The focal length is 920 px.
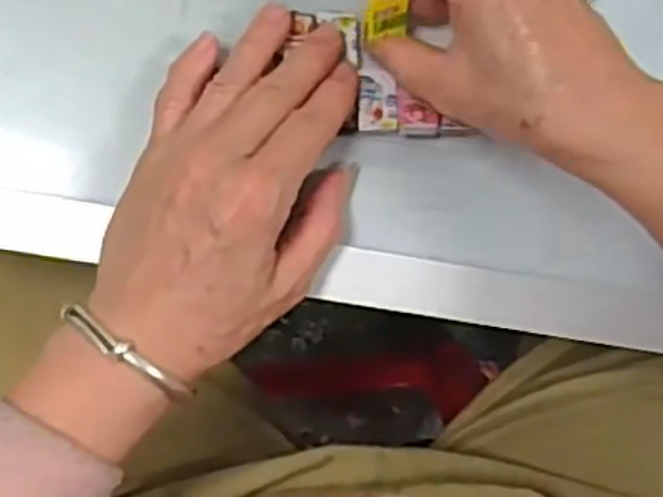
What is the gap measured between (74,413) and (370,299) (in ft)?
0.42

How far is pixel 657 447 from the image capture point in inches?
20.20

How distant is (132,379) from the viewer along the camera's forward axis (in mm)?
348

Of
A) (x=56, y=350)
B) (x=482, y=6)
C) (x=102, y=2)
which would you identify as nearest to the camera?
(x=482, y=6)

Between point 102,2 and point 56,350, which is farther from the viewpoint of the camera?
point 102,2

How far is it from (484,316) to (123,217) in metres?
0.16

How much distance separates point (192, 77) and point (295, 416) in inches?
26.90

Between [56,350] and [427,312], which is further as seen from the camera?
[427,312]

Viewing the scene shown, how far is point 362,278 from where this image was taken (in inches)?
15.59

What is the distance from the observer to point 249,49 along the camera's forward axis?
380 millimetres

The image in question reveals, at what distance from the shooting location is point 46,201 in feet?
1.31

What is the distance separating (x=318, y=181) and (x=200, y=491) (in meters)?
0.16

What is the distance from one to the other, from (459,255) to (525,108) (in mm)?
97

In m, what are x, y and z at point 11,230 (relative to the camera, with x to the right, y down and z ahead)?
(-0.131, -0.008, 0.399)

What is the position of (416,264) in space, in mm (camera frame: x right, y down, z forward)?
(38, 7, 399)

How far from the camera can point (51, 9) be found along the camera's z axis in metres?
0.39

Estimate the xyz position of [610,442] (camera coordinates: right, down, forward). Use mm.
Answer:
(163, 113, 525)

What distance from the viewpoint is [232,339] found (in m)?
0.36

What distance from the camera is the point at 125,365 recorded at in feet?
1.14

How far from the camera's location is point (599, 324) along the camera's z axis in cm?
39.1

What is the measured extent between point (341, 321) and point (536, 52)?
2.419ft

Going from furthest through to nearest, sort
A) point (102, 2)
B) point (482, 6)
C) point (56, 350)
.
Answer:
1. point (102, 2)
2. point (56, 350)
3. point (482, 6)

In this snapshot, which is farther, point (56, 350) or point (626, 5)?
point (626, 5)
